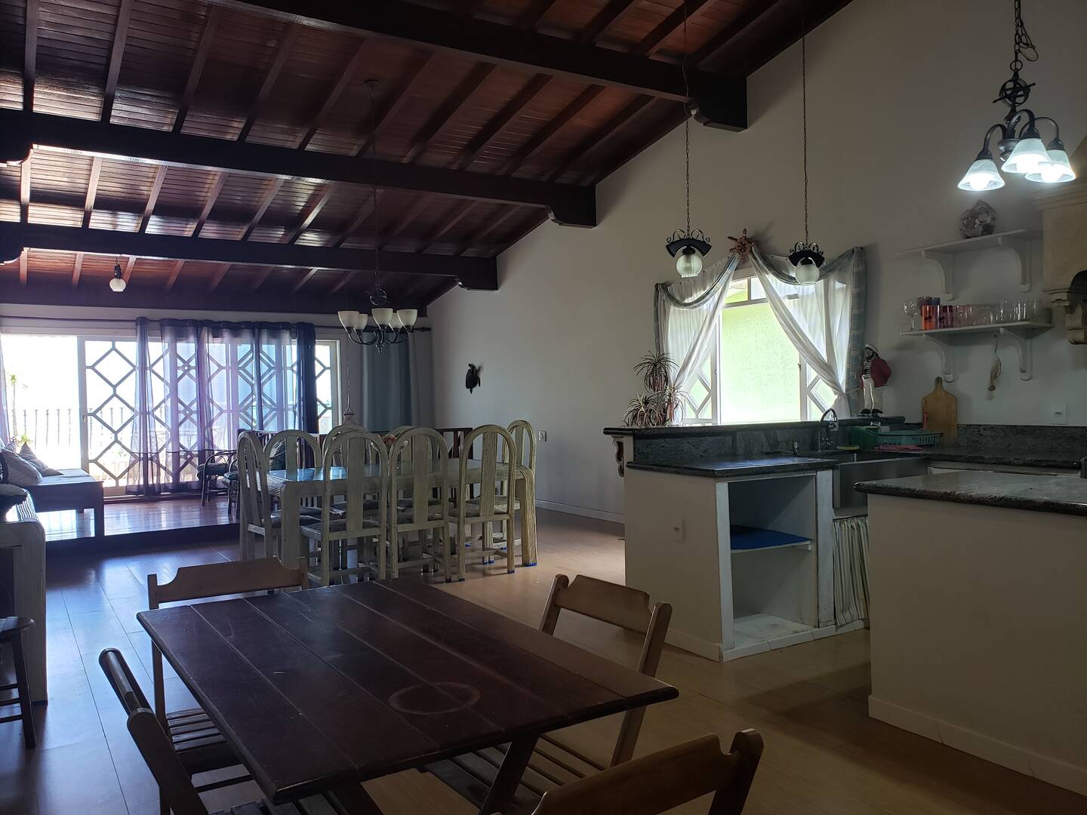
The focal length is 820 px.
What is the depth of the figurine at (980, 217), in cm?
478.4
